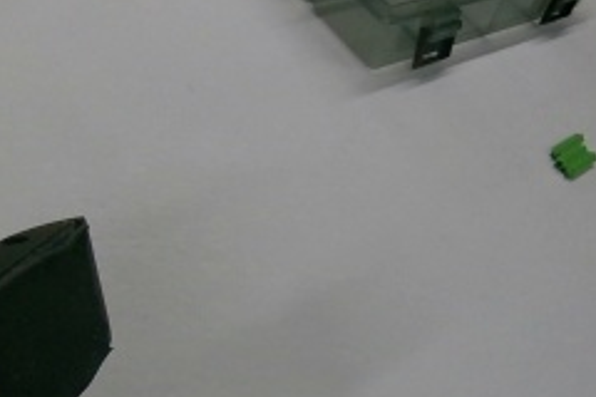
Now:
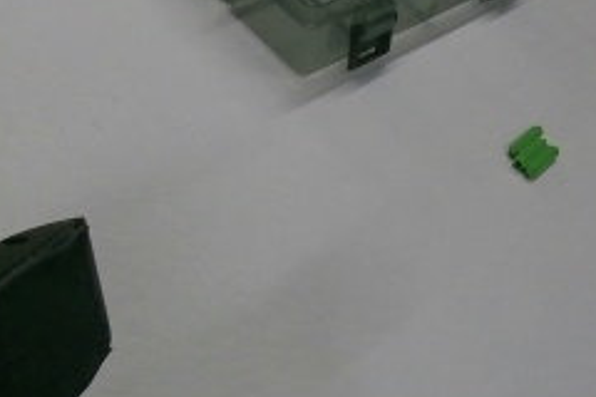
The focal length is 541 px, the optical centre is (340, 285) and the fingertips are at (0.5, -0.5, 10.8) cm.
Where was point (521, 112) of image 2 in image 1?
[565, 121]
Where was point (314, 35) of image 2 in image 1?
[386, 32]
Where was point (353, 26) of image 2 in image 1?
[422, 28]
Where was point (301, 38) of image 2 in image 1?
[374, 35]
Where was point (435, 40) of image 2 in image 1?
[491, 54]
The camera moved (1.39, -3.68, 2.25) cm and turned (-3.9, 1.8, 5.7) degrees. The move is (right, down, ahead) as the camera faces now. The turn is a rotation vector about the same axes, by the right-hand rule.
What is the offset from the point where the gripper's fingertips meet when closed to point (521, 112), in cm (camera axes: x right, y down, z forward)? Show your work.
Match in image 1: (565, 121)
Lens distortion: small
With the camera's turn undone = (565, 121) rotated by (3.9, -1.8, -5.7) degrees = (531, 61)
Parallax in y = 61 - 112 = -51 px
Pixels from centre = 61 - 285 = -224 px
Depth = (focal length * move down - pixels from centre * move ahead) / parallax = (541 * (-3.68) - (-224) * 2.25) / (-51) = (-1990.88 - (-504)) / (-51) = -1486.88 / (-51) = 29.2 cm
Right of the camera = (x - centre x) * depth / focal length = (521 - 340) * 29.2 / 541 = 9.8 cm
Down from the camera = (y - centre y) * depth / focal length = (112 - 285) * 29.2 / 541 = -9.3 cm
Offset = (right, down, depth) - fingertips = (9.8, -9.3, 29.2) - (0.5, -0.5, 10.8) = (9.3, -8.8, 18.4) cm
Would closing now pinch that exact spot? no
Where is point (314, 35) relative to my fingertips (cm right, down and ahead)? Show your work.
Match in image 1: (386, 32)
Lens distortion: small
With the camera's turn undone = (386, 32) rotated by (3.9, -1.8, -5.7) degrees = (342, -17)
Parallax in y = -17 - 35 = -52 px
Pixels from centre = -17 - 285 = -302 px
Depth = (focal length * move down - pixels from centre * move ahead) / parallax = (541 * (-3.68) - (-302) * 2.25) / (-52) = (-1990.88 - (-679.5)) / (-52) = -1311.38 / (-52) = 25.2 cm
Right of the camera = (x - centre x) * depth / focal length = (314 - 340) * 25.2 / 541 = -1.2 cm
Down from the camera = (y - centre y) * depth / focal length = (35 - 285) * 25.2 / 541 = -11.6 cm
Offset = (right, down, depth) - fingertips = (-1.2, -11.6, 25.2) - (0.5, -0.5, 10.8) = (-1.7, -11.1, 14.4) cm
Would closing now pinch that exact spot? no
